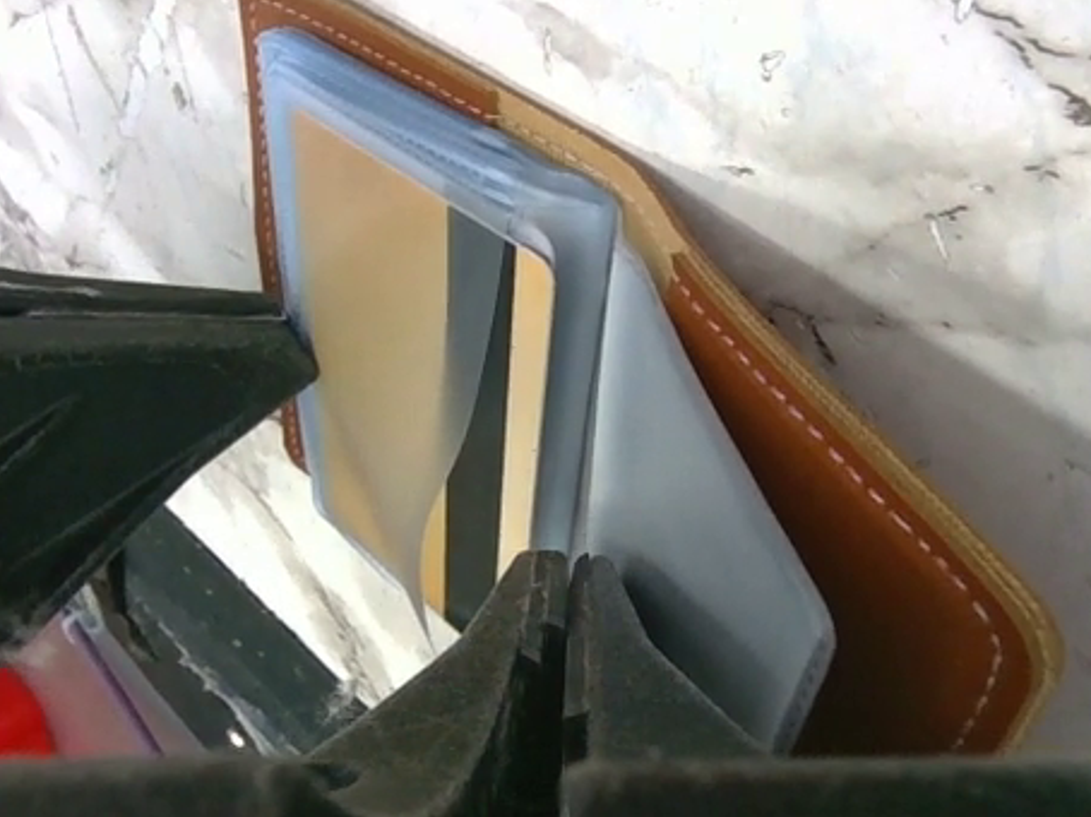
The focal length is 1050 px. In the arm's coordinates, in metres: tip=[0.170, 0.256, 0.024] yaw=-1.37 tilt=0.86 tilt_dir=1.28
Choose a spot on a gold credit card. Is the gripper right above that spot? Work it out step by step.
Gold credit card: pixel (421, 291)
Going straight down, the gripper lands at: (640, 537)
Gap right in the image ≈ -0.027 m
Gap up in the image ≈ 0.036 m
Image right, in the arm's axes = (cos(yaw), sin(yaw)) = (cos(-1.37), sin(-1.37)) = (0.199, -0.980)
Image up, in the arm's axes = (-sin(yaw), cos(yaw)) = (0.980, 0.199)
Move = gap right · image right + gap up · image up = -0.027 · (0.199, -0.980) + 0.036 · (0.980, 0.199) = (0.030, 0.034) m
Goal = tip + move = (0.170, 0.256) + (0.030, 0.034) = (0.200, 0.290) m
Distance to move = √(0.030² + 0.034²) = 0.045 m
Lined up (within 0.02 m)? 0.045 ≥ 0.02, so no
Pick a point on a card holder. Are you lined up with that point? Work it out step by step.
Card holder: pixel (945, 664)
Going straight down, the gripper lands at: (640, 537)
Gap right in the image ≈ 0.056 m
Gap up in the image ≈ 0.016 m, after correcting for the viewing angle (in raw pixels, the point is below the landing spot)
Image right, in the arm's axes = (cos(yaw), sin(yaw)) = (cos(-1.37), sin(-1.37)) = (0.199, -0.980)
Image up, in the arm's axes = (-sin(yaw), cos(yaw)) = (0.980, 0.199)
Move = gap right · image right + gap up · image up = 0.056 · (0.199, -0.980) + 0.016 · (0.980, 0.199) = (0.027, -0.052) m
Goal = tip + move = (0.170, 0.256) + (0.027, -0.052) = (0.197, 0.204) m
Distance to move = √(0.027² + (-0.052)²) = 0.059 m
Lined up (within 0.02 m)? 0.059 ≥ 0.02, so no
